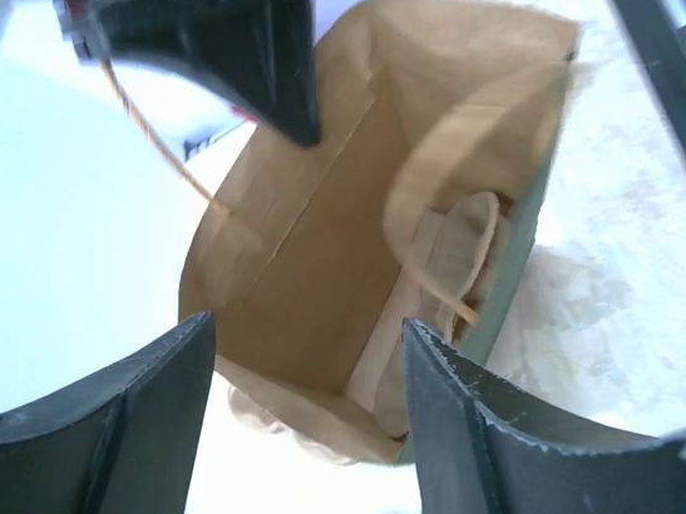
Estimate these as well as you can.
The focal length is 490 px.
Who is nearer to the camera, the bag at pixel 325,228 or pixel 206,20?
pixel 206,20
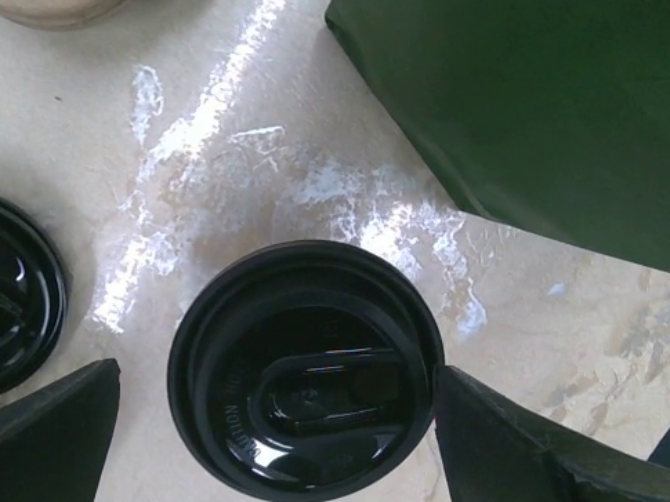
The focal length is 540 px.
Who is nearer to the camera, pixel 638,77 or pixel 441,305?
pixel 638,77
